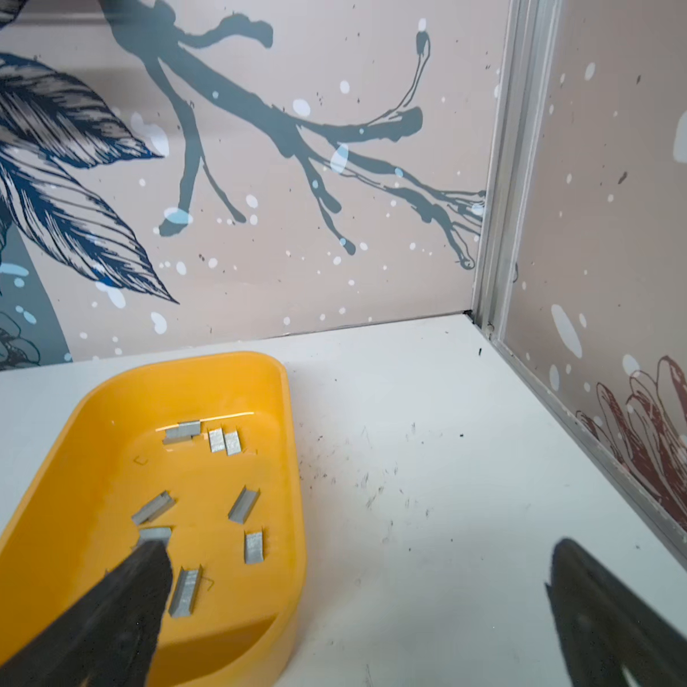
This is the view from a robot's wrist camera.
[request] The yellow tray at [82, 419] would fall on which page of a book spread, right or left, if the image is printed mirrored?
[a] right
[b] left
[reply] a
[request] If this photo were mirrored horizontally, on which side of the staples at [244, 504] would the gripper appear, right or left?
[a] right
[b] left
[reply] b
